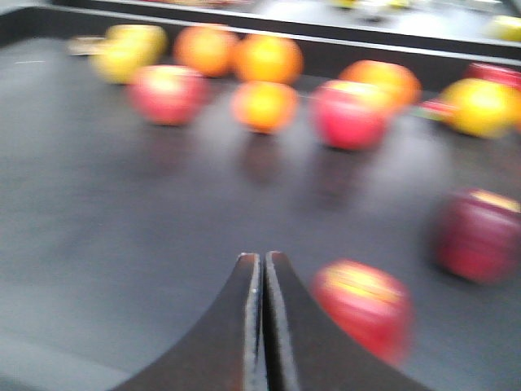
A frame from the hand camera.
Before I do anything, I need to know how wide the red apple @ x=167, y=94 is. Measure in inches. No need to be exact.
Approximately 4 in.

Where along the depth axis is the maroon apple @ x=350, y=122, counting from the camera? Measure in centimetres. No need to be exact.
Somewhere near 55 cm.

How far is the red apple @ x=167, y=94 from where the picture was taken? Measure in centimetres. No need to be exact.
Around 60 cm.

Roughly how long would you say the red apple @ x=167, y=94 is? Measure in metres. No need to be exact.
Roughly 0.14 m at its longest.

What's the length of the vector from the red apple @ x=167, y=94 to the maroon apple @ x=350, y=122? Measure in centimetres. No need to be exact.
Straight line: 27 cm.

